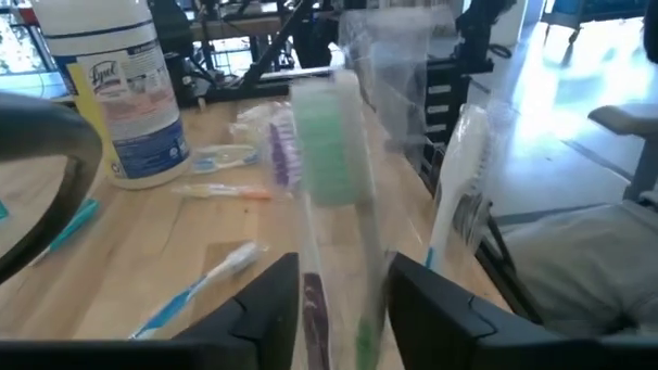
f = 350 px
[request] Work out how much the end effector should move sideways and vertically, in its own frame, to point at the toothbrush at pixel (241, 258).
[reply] left by 7.0cm and down by 9.3cm
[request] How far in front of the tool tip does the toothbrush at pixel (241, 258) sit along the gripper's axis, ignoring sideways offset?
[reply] ~16.4cm
